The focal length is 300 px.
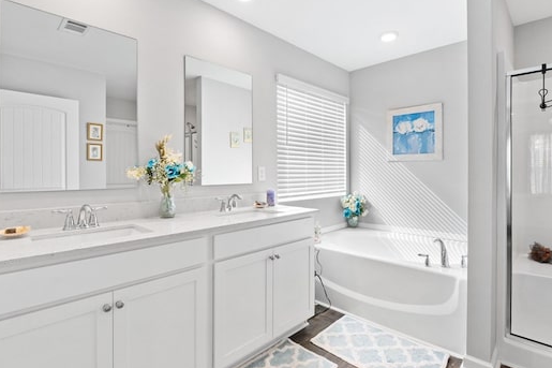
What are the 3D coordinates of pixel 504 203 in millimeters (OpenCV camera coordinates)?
(1469, 122, 1871)

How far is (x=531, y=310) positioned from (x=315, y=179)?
2077mm

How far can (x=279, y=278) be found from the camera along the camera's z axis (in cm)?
209

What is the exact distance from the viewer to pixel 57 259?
1.23 metres

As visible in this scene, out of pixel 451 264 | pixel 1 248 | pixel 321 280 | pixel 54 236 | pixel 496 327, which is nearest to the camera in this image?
pixel 1 248

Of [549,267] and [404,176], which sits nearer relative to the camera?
[549,267]

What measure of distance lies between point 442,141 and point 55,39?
3225 millimetres

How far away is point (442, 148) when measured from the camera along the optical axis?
3042 millimetres

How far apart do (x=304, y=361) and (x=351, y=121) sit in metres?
2.73

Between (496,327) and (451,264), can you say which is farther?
(451,264)

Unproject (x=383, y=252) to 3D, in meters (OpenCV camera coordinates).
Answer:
(1.07, 0.67, 2.99)

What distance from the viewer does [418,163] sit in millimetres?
3212

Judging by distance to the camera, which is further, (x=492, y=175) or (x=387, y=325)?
(x=387, y=325)

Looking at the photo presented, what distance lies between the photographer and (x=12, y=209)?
1.60 meters

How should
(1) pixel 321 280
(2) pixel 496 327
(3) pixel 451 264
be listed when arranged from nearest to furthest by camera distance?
(2) pixel 496 327, (3) pixel 451 264, (1) pixel 321 280

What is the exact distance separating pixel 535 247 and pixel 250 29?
273cm

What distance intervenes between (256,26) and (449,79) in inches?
78.1

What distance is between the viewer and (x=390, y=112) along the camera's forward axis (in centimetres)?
339

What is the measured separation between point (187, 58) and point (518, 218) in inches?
100

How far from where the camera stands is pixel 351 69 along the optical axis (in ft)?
12.1

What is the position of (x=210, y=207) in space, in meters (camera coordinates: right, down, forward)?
(-0.49, 0.17, 2.36)

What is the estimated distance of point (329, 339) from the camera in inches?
87.5

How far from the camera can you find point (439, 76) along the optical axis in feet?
9.86
